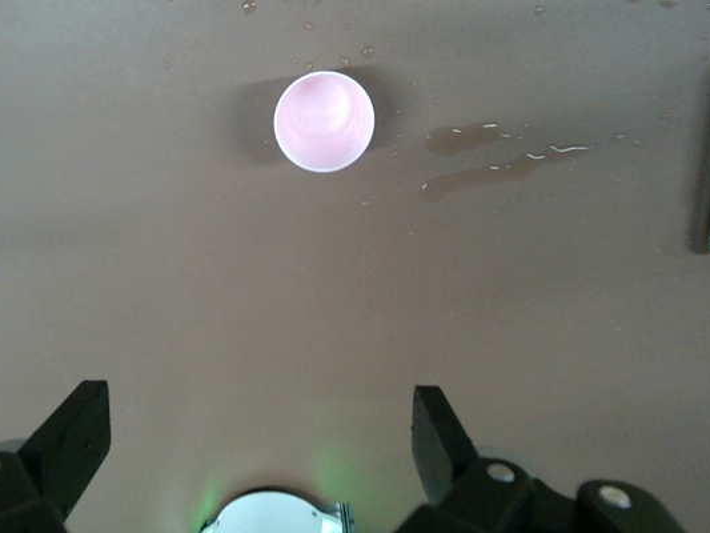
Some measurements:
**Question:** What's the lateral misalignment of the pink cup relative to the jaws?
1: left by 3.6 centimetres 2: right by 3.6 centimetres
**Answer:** 2

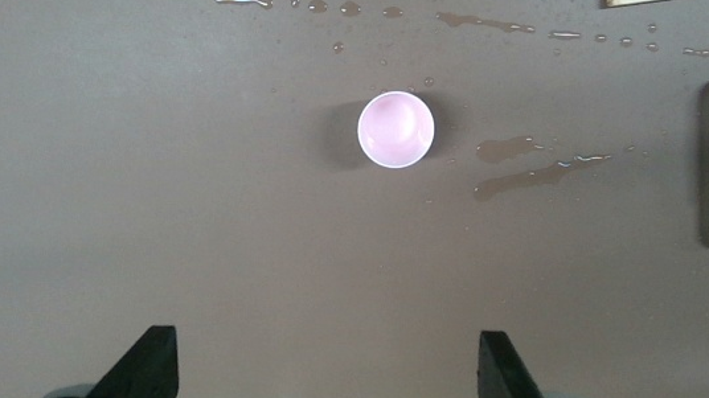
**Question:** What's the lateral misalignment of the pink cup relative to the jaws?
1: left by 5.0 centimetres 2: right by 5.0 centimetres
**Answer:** 2

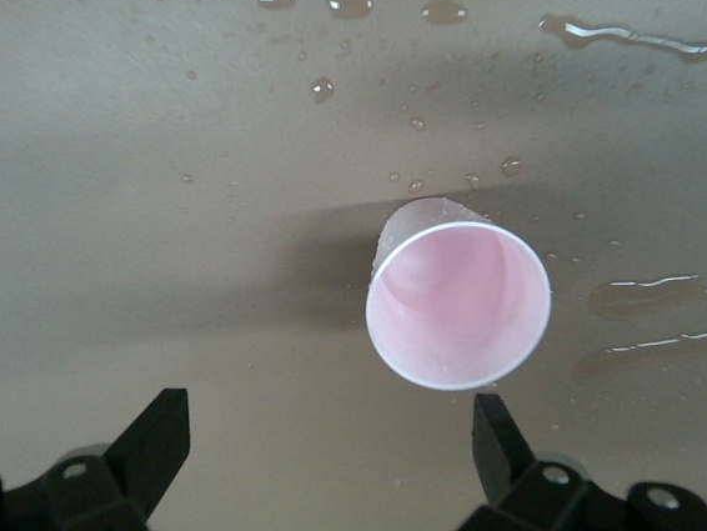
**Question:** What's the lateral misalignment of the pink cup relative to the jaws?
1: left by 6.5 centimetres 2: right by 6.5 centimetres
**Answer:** 2

